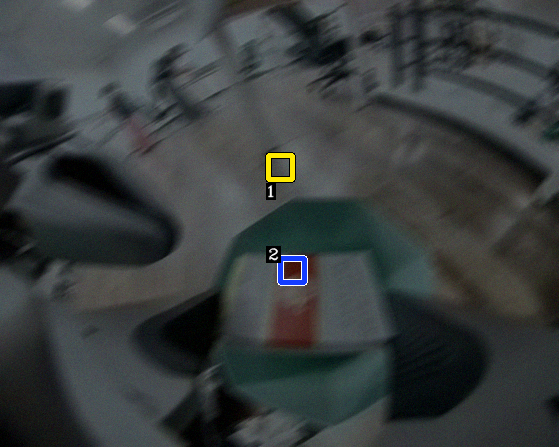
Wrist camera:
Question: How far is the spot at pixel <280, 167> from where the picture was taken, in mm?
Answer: The camera is separated from the spot at pixel <280, 167> by 752 millimetres.

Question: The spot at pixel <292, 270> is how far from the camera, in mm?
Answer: From the viewpoint of this photo, the spot at pixel <292, 270> is 75 millimetres away.

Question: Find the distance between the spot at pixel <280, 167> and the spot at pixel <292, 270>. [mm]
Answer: Measured in 3D, the distance from the spot at pixel <280, 167> to the spot at pixel <292, 270> is 733 millimetres.

